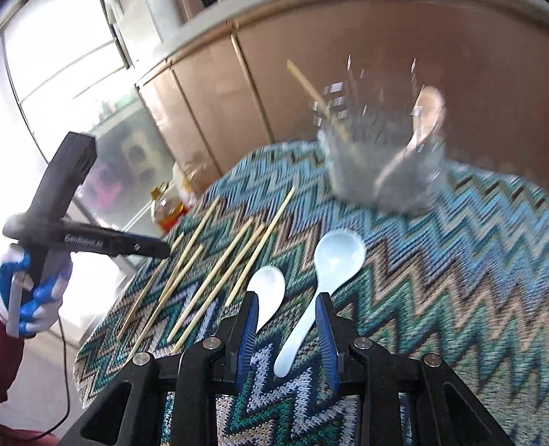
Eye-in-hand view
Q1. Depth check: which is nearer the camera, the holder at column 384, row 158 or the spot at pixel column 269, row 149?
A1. holder at column 384, row 158

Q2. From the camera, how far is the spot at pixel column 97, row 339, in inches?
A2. 9.8

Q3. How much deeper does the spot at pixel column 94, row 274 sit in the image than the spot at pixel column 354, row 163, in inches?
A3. 27.5

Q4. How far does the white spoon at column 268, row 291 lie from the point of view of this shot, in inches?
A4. 8.7

